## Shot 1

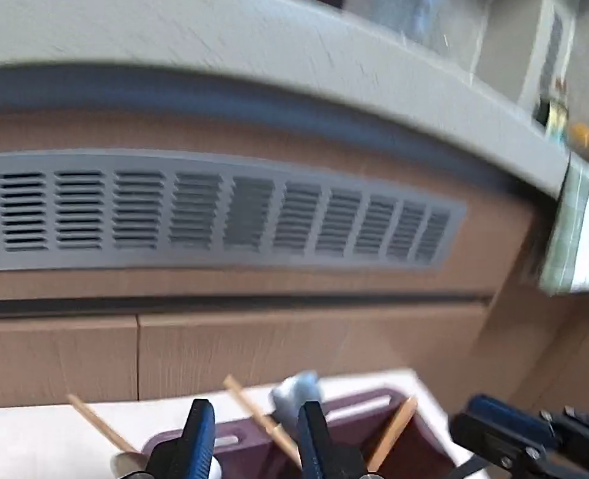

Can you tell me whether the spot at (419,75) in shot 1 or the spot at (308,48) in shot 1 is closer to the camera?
The spot at (308,48) in shot 1
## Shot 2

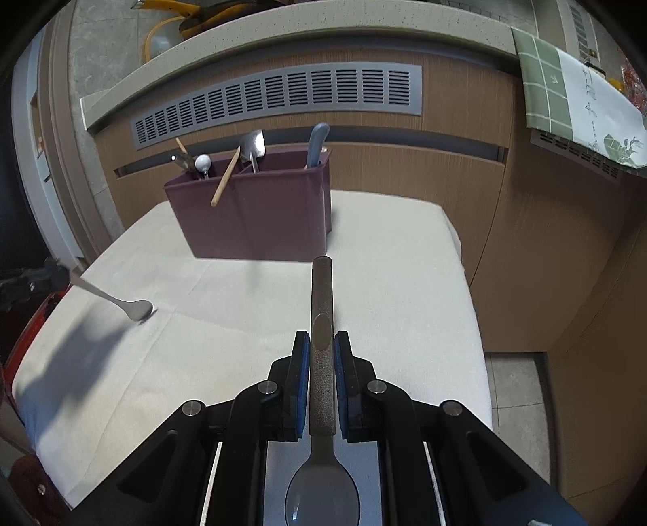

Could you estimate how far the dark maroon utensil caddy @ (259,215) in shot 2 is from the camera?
About 23.7 centimetres
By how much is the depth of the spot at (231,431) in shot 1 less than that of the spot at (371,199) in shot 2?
19.0 centimetres
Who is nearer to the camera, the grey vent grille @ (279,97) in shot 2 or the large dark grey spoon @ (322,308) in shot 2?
The large dark grey spoon
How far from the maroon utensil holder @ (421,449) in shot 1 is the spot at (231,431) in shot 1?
About 13.3 centimetres
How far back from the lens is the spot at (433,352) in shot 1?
About 44.8 centimetres
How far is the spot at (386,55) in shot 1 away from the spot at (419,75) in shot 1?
About 3.1 centimetres
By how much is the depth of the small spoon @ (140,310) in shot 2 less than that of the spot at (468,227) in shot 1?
14.3 centimetres
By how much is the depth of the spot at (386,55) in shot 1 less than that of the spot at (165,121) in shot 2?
13.6 centimetres
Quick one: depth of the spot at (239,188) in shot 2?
About 21.9 centimetres
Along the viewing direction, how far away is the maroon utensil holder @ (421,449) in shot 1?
About 21.8 centimetres
